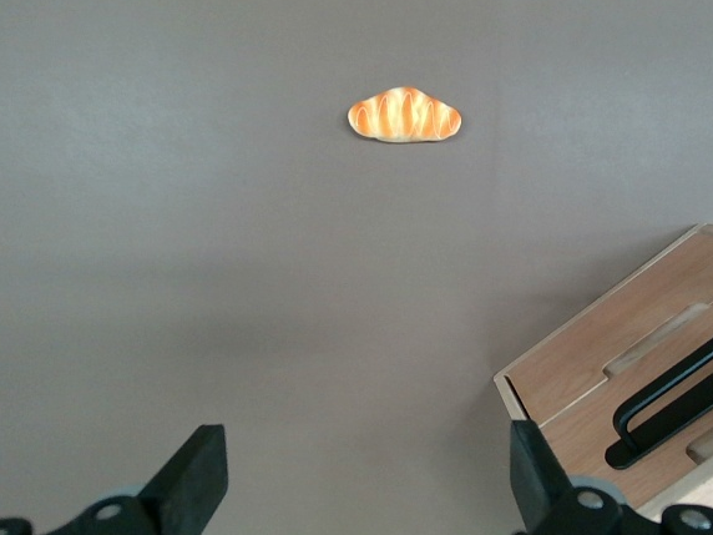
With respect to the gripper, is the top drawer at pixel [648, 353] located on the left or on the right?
Should be right.

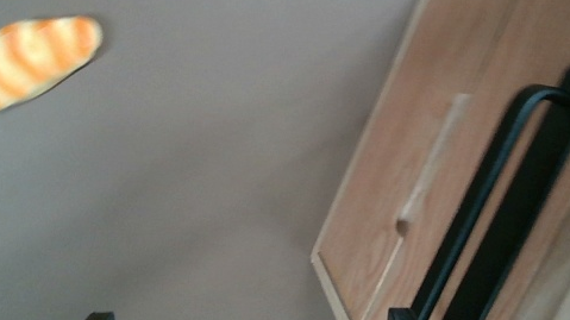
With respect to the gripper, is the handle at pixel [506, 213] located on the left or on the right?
Should be right.

